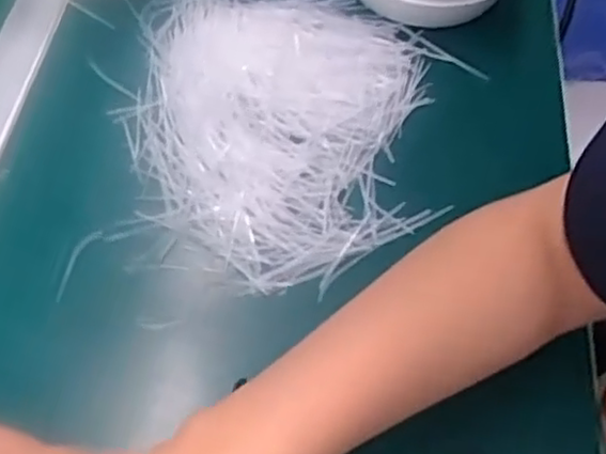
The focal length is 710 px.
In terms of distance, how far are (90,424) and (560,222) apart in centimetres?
23.9

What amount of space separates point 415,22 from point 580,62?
0.591m

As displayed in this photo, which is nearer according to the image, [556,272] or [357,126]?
[556,272]

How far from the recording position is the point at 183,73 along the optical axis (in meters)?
0.466

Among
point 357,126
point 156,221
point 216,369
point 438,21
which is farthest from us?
point 438,21

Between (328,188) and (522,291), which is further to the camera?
(328,188)

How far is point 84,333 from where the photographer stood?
0.375 metres

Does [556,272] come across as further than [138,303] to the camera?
No

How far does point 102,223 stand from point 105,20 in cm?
17.7

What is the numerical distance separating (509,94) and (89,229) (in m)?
0.289

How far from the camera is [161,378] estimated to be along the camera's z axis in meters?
0.369

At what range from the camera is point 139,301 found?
390mm

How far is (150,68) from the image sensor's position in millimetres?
474

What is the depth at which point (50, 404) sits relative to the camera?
1.154ft

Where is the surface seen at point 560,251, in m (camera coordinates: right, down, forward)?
(0.106, 0.009, 0.332)

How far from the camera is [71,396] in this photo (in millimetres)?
356

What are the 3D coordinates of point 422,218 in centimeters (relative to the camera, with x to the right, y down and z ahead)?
(6.6, -0.6, 43.2)

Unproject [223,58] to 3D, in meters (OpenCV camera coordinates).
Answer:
(-0.054, -0.113, 0.467)

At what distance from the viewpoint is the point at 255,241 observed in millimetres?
412

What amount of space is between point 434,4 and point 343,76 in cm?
8.2

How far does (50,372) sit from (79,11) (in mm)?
279

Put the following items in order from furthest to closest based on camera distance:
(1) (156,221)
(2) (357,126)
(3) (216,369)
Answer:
(2) (357,126) > (1) (156,221) > (3) (216,369)

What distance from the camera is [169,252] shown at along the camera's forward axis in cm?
40.7
